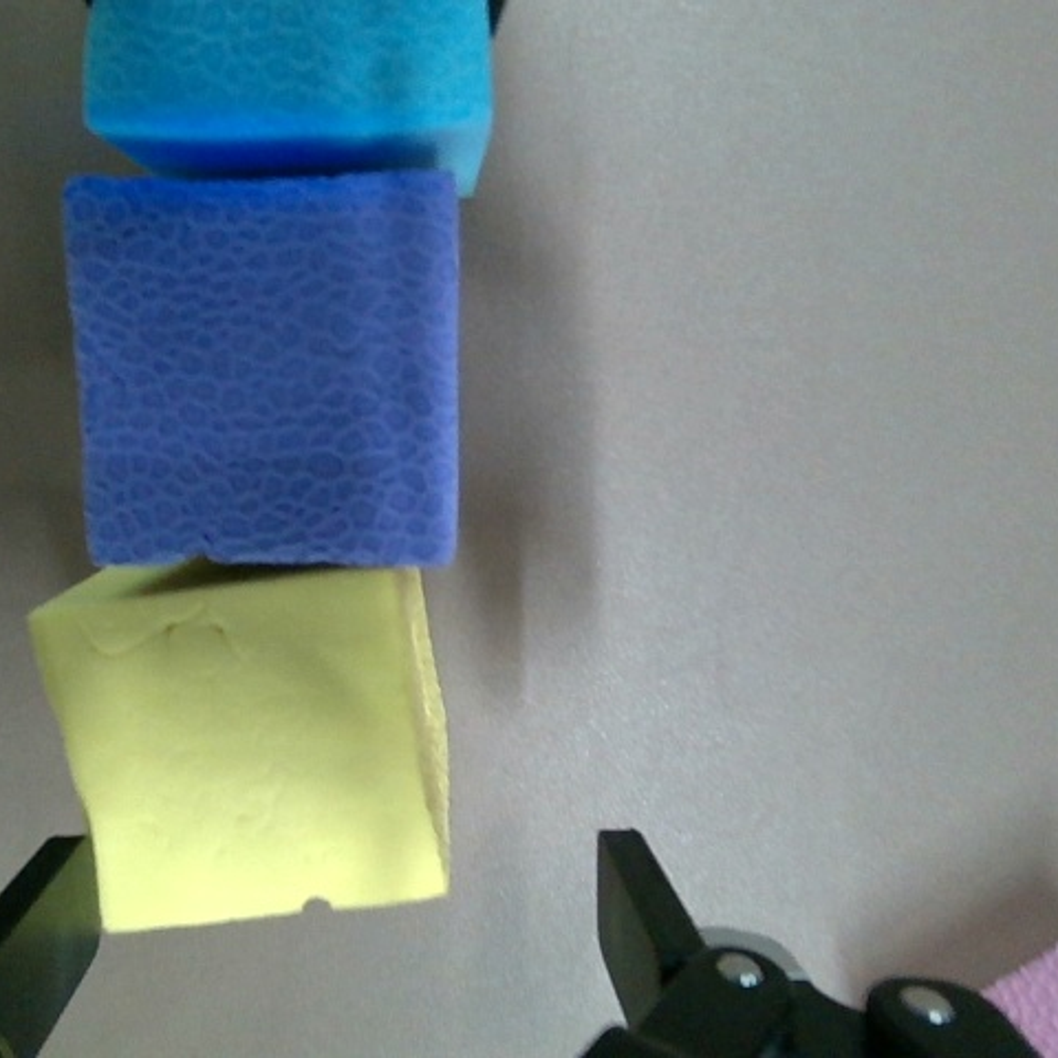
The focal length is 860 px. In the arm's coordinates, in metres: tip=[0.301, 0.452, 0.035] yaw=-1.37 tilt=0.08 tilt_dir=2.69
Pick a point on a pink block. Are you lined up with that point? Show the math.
Pink block: at (1052, 997)
Going straight down, the gripper lands at: (348, 842)
Offset right in the picture ≈ 0.169 m
Offset up in the picture ≈ -0.064 m
Picture right, in the arm's axes = (cos(yaw), sin(yaw)) = (cos(-1.37), sin(-1.37)) = (0.199, -0.980)
Picture up, in the arm's axes = (-sin(yaw), cos(yaw)) = (0.980, 0.199)
Move = offset right · picture right + offset up · picture up = 0.169 · (0.199, -0.980) + (-0.064) · (0.980, 0.199) = (-0.029, -0.178) m
Goal = tip + move = (0.301, 0.452) + (-0.029, -0.178) = (0.272, 0.274) m
Distance to move = √((-0.029)² + (-0.178)²) = 0.180 m
Lined up (within 0.02 m)? 0.180 ≥ 0.02, so no
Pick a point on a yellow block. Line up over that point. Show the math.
Yellow block: at (250, 715)
Going straight down, the gripper lands at: (348, 842)
Offset right in the picture ≈ -0.013 m
Offset up in the picture ≈ 0.033 m
Picture right, in the arm's axes = (cos(yaw), sin(yaw)) = (cos(-1.37), sin(-1.37)) = (0.199, -0.980)
Picture up, in the arm's axes = (-sin(yaw), cos(yaw)) = (0.980, 0.199)
Move = offset right · picture right + offset up · picture up = -0.013 · (0.199, -0.980) + 0.033 · (0.980, 0.199) = (0.030, 0.019) m
Goal = tip + move = (0.301, 0.452) + (0.030, 0.019) = (0.331, 0.471) m
Distance to move = √(0.030² + 0.019²) = 0.036 m
Already lined up (within 0.02 m)? 0.036 ≥ 0.02, so no
